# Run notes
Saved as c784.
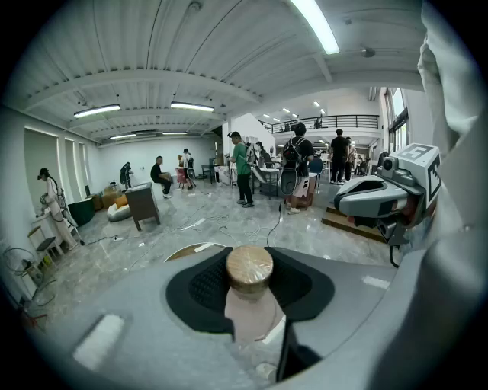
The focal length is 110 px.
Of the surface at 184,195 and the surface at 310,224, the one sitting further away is the surface at 184,195.
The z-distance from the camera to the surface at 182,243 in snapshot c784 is 5 ft.
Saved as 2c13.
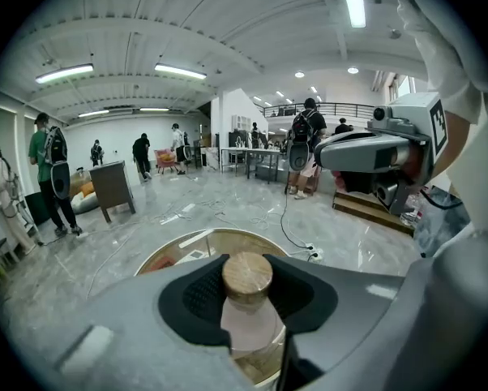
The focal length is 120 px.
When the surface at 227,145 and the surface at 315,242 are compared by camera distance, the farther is the surface at 227,145.
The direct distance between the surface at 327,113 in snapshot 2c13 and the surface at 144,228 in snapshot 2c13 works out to 31 ft.
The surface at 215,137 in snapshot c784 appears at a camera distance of 23 ft.
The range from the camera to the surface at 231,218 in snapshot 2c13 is 5 ft.
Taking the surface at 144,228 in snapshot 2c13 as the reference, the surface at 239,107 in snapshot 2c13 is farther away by 11 ft.
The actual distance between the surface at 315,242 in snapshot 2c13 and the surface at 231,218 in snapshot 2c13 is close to 3 ft.
